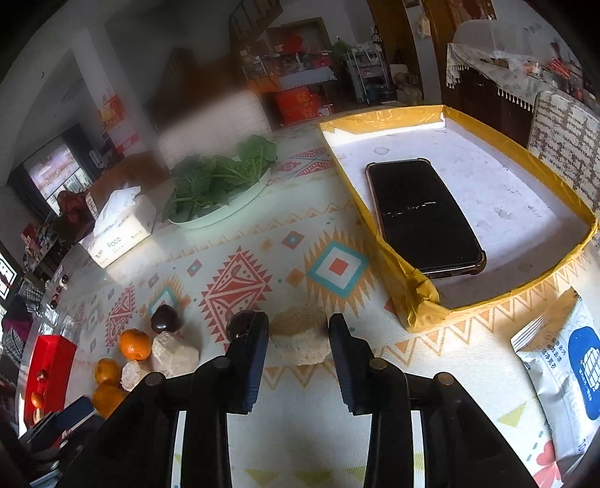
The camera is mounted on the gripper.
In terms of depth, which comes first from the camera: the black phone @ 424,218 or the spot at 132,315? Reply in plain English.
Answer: Of the spot at 132,315 and the black phone @ 424,218, the one nearer the lens is the black phone @ 424,218.
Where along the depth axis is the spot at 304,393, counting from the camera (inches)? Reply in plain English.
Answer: The distance from the camera to the spot at 304,393 is 4.9 inches.
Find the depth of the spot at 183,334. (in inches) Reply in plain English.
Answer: The distance between the lens and the spot at 183,334 is 7.1 inches.
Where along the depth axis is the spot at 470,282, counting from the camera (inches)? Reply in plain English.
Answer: From where the picture was taken, the spot at 470,282 is about 5.0 inches away.
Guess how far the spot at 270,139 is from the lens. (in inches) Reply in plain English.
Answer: Along the camera's viewing axis, the spot at 270,139 is 17.9 inches out.
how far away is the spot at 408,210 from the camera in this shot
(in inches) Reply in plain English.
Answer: The distance from the camera to the spot at 408,210 is 6.9 inches.
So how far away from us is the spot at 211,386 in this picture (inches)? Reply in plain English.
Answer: Looking through the camera, the spot at 211,386 is about 2.5 inches away.
